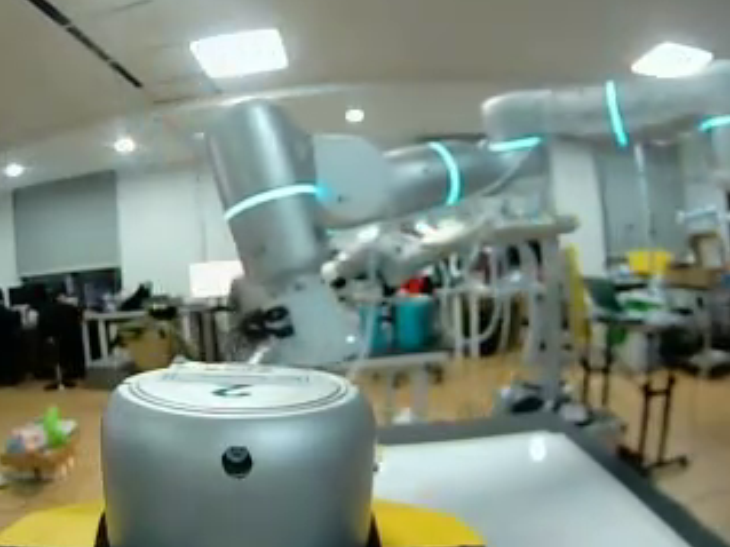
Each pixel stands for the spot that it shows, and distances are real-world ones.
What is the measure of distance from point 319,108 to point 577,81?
2494mm

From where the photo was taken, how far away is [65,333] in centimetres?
439.4

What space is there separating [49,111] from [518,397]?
13.070 ft

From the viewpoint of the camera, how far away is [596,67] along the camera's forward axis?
3699mm

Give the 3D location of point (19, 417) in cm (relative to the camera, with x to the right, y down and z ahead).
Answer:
(-273.7, 118.1, 306.3)

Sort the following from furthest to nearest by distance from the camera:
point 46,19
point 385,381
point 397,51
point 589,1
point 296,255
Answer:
point 385,381, point 397,51, point 589,1, point 46,19, point 296,255

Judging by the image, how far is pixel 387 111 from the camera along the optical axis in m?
4.57

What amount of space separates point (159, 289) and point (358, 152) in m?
4.95

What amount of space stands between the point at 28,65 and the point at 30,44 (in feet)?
1.00

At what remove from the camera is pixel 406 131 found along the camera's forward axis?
525.0 centimetres

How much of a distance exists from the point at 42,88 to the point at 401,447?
3.55 metres

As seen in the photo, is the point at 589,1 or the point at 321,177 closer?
the point at 321,177

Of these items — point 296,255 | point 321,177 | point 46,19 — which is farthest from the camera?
point 46,19

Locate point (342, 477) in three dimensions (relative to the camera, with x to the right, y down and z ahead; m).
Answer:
(-0.003, 0.033, 0.075)

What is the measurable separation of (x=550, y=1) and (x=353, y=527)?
11.168 feet

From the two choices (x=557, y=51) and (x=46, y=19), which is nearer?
(x=46, y=19)

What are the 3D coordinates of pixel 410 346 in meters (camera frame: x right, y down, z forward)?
(0.167, 0.256, 1.709)

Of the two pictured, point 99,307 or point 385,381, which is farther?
point 99,307

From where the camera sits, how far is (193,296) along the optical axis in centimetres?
480.1

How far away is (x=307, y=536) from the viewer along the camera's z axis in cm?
6.9

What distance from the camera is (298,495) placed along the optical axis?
6.9 centimetres

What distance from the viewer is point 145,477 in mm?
66

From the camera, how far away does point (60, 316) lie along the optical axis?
437.8 cm
